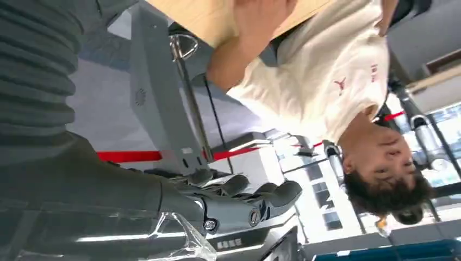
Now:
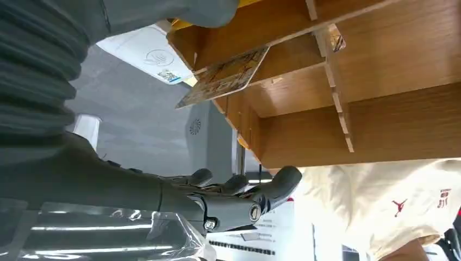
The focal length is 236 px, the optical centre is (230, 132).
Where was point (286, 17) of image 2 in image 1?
out of view
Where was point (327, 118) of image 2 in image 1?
out of view
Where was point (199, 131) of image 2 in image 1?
[145, 101]
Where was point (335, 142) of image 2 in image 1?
out of view
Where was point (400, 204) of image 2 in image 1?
[341, 83]
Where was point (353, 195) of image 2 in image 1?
[302, 85]
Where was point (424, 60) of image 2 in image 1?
out of view
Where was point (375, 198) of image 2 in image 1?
[320, 82]
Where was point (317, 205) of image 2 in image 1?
[274, 105]
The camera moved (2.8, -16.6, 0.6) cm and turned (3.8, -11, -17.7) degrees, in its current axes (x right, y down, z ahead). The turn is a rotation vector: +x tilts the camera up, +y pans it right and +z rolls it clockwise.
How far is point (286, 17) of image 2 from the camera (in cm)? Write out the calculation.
In image 1: out of view, so can't triangulate
Depth by eye ≈ 14.7 cm
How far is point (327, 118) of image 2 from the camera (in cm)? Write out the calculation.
In image 1: out of view, so can't triangulate
Depth by eye ≈ 23.6 cm
